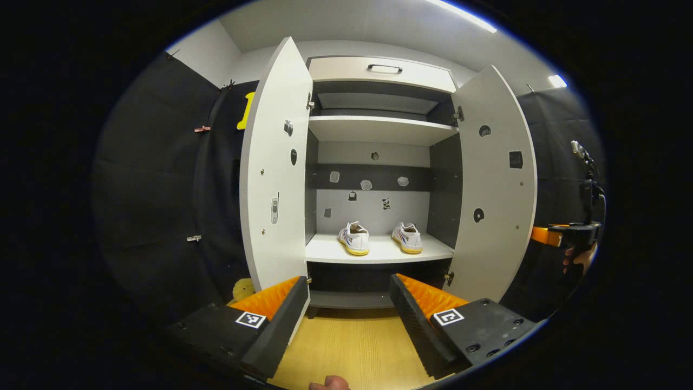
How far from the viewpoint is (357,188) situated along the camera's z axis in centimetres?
72.0

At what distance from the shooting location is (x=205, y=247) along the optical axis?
2.492 feet

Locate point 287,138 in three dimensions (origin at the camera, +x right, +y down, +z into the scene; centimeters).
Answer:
(-12.0, -13.4, 31.8)

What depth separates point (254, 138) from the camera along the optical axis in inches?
8.05

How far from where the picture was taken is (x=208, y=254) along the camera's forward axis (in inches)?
30.13

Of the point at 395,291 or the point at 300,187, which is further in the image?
the point at 300,187

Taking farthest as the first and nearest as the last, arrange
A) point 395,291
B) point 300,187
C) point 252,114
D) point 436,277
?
1. point 436,277
2. point 300,187
3. point 252,114
4. point 395,291

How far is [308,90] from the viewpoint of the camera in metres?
0.406

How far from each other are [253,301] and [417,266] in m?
0.787

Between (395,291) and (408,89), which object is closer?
(395,291)

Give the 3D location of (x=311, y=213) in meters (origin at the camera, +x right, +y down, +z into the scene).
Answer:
(-0.131, 0.072, 0.631)

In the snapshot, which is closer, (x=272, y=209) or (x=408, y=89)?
(x=272, y=209)

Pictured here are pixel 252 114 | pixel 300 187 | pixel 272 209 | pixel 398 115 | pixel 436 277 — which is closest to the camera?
pixel 252 114

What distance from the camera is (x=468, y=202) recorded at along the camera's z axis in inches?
15.79

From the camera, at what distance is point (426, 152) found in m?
0.706

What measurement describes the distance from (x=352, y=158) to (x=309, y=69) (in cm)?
44.9

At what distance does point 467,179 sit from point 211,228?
49.38 inches

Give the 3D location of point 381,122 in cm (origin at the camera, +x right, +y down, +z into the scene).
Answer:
(10.7, -25.8, 47.7)

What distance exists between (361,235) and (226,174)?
86.1cm

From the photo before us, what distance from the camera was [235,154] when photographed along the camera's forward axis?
83.9 centimetres

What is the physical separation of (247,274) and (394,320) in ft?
2.992

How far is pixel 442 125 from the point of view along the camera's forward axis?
451 mm

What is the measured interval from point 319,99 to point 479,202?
0.684 metres
